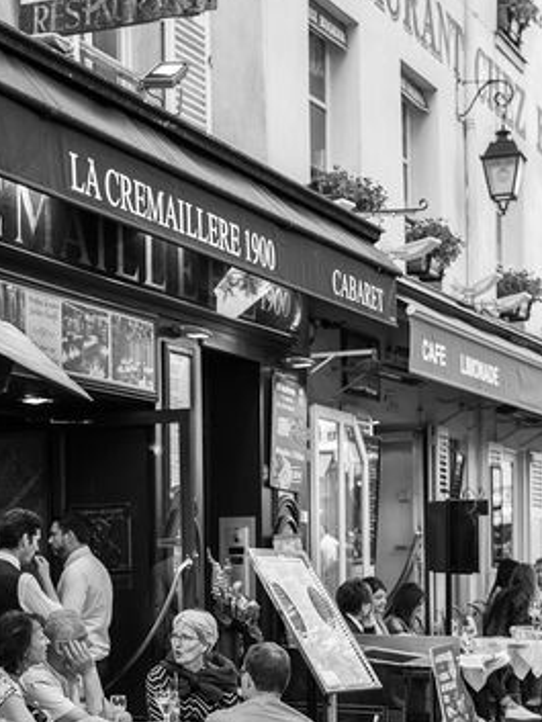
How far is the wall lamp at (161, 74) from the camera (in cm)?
1007.0
